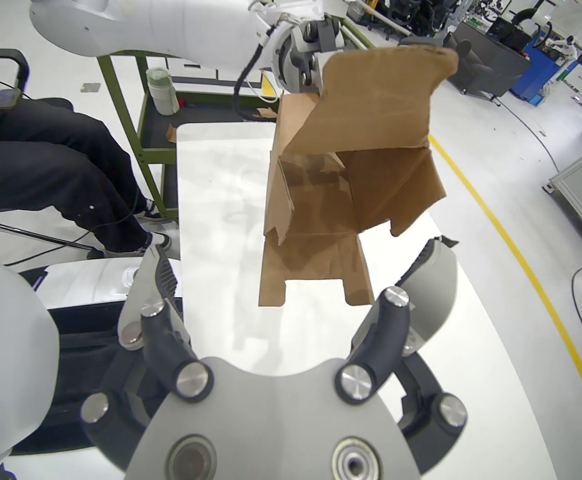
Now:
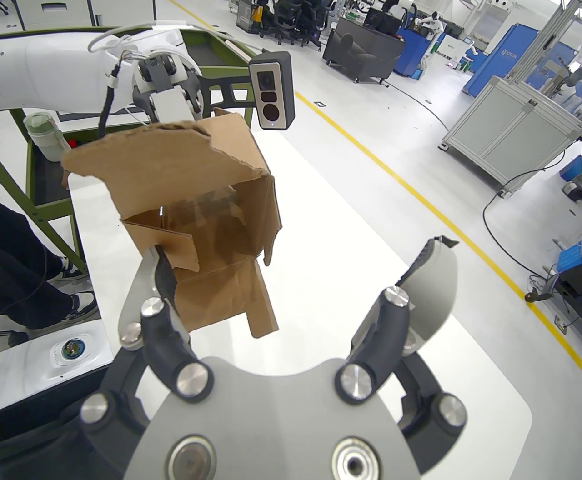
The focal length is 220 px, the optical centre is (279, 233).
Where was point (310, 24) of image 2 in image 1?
[425, 24]
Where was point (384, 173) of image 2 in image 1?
[469, 199]
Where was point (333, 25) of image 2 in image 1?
[451, 29]
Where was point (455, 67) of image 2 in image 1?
[580, 103]
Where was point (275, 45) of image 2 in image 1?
[383, 40]
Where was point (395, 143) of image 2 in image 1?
[492, 170]
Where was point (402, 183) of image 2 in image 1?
[488, 216]
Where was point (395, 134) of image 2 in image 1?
[494, 160]
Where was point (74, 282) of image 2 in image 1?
[151, 223]
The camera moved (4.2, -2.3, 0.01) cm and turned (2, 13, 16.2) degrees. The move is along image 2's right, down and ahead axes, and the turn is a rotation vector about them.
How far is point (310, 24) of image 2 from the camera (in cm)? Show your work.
Same point in image 1: (425, 24)
Lens distortion: too large to triangulate
Depth by eye ≈ 372.4 cm
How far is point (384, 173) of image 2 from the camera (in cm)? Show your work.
Same point in image 1: (469, 199)
Lens distortion: too large to triangulate
Depth by eye ≈ 202.2 cm
